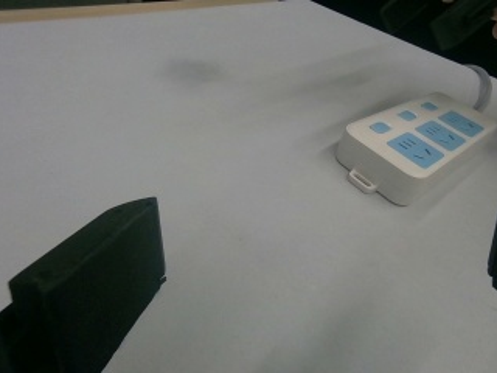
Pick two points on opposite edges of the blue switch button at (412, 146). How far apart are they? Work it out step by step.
Actual size ≈ 3.5 cm
Endpoints: (396, 136), (435, 162)
Size in pixels = √((435 - 396)² + (162 - 136)²) = 47 px
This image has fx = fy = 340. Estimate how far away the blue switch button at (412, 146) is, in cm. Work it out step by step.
Distance = focal length · actual size / size in pixels = 340 · 3.5 / 47 = 25.3 cm
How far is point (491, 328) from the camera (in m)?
0.182
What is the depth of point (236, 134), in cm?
27.0
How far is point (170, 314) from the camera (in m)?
0.155
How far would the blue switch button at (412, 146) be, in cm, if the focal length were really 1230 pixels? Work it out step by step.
Distance = focal length · actual size / size in pixels = 1230 · 3.5 / 47 = 91.6 cm
